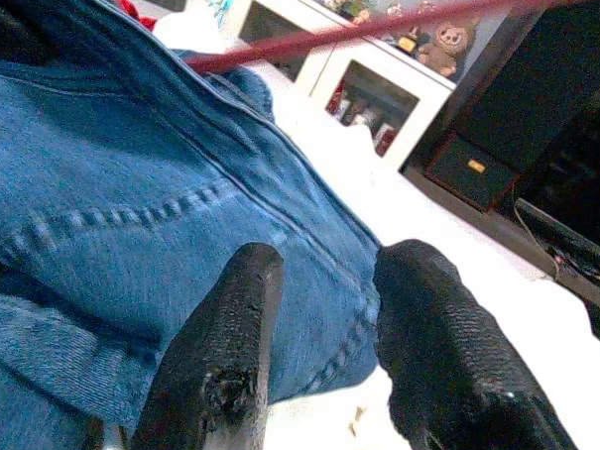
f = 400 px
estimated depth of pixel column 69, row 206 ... 5.0 inches
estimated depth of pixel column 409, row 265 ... 3.5 inches
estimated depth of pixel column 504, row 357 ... 2.4 inches
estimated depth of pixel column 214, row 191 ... 6.6 inches
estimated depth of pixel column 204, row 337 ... 2.6 inches
